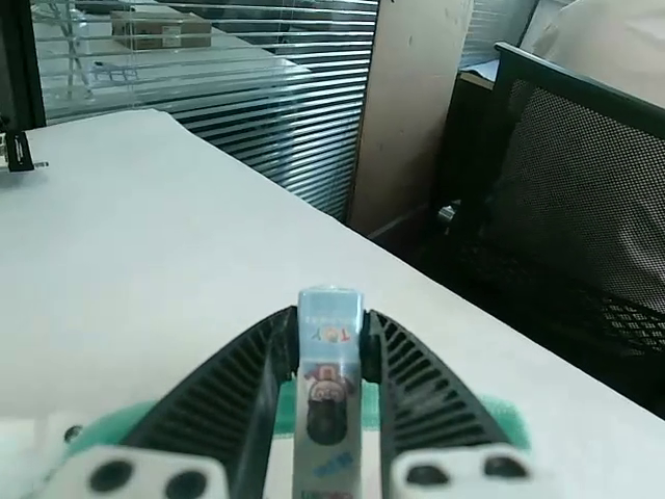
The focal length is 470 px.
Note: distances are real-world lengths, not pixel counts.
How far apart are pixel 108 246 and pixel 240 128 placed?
638 mm

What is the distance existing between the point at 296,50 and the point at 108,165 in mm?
635

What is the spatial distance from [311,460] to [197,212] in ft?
1.39

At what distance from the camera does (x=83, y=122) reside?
0.61 m

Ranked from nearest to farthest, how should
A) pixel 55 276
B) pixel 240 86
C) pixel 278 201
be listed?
pixel 55 276 → pixel 278 201 → pixel 240 86

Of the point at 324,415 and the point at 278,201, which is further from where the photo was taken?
the point at 278,201

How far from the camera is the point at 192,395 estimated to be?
9.5 cm

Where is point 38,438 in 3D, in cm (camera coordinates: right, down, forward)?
(-19.2, 11.9, 29.6)

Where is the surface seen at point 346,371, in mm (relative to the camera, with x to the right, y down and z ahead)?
(1, 33, 128)

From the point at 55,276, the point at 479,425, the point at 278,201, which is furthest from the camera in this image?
the point at 278,201

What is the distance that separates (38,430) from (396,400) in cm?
30.0

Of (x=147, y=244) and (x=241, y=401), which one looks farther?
(x=147, y=244)

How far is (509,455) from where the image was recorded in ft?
0.26

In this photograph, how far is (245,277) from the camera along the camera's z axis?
45.0 cm

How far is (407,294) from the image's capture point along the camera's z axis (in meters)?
0.48

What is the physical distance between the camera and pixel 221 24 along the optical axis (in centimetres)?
87.5

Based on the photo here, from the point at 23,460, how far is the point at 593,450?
41.3cm

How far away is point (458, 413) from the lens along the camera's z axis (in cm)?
9.4

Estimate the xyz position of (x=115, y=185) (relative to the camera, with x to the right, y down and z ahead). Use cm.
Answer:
(-24.9, -7.1, 51.8)

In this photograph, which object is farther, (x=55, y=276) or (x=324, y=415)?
(x=55, y=276)

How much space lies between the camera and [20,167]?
0.48 meters

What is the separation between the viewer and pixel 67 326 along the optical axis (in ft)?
1.19

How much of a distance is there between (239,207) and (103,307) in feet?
0.64
